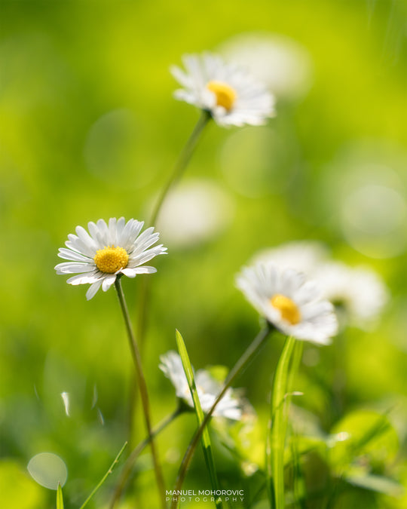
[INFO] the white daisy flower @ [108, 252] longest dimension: 2.2cm
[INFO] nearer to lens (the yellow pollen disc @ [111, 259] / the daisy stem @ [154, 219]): the yellow pollen disc
